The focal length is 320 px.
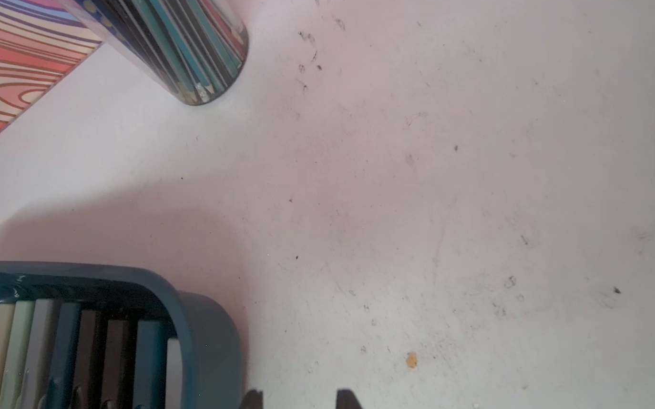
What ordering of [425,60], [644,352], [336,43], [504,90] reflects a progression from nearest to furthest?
[644,352] < [504,90] < [425,60] < [336,43]

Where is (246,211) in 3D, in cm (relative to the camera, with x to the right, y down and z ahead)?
(-6.1, 0.5, 23.2)

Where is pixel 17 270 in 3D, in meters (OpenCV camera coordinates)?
(-0.210, 0.042, 0.197)

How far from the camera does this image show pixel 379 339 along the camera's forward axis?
0.183 meters

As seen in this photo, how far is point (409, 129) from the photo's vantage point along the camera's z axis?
20.9cm

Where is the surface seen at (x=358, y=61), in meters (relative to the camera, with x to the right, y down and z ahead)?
(0.020, -0.093, 0.234)

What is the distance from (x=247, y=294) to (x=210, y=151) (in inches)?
4.49

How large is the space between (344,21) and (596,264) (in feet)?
0.686

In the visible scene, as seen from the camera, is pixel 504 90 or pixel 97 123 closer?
pixel 504 90

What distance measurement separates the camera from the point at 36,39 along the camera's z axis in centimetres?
35.1

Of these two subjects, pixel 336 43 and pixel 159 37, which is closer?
pixel 159 37

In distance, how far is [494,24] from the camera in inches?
8.29

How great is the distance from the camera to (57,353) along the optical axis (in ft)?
0.692

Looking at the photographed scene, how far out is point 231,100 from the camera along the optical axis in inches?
10.37

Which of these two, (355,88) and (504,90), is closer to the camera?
(504,90)

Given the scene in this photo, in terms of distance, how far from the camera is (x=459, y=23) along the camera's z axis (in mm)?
218

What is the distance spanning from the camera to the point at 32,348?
22.0 centimetres

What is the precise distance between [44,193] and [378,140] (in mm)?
353

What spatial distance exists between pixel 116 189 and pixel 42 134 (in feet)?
0.522

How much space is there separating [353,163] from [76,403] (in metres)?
0.241

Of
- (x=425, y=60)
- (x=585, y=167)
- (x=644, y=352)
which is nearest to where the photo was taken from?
(x=644, y=352)

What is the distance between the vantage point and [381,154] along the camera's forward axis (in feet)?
0.692

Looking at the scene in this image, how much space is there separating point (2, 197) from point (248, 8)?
35.2 cm
